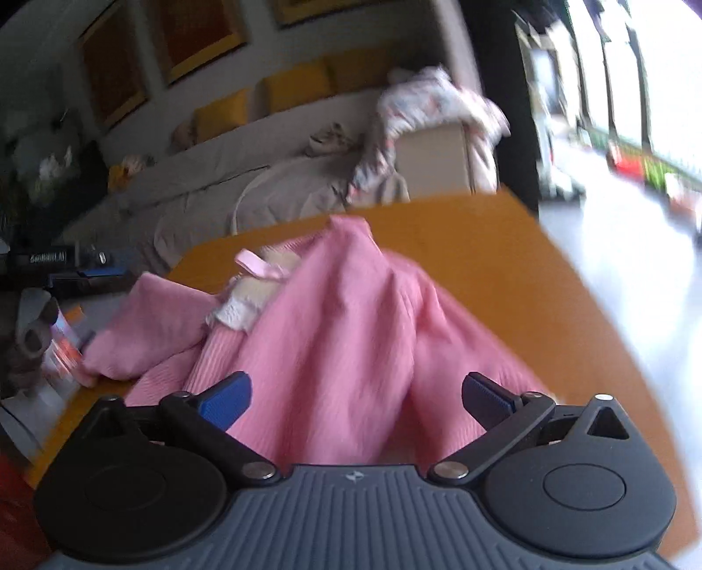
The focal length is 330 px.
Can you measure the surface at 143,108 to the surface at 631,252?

Around 311.8 centimetres, point to point.

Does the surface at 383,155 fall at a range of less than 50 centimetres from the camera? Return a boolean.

false

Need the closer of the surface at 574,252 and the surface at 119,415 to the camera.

The surface at 119,415 is nearer the lens.

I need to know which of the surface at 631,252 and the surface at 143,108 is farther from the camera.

I think the surface at 143,108.

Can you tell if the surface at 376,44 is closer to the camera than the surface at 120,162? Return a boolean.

true

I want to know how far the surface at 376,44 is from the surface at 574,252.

Straight line: 140.4 centimetres.

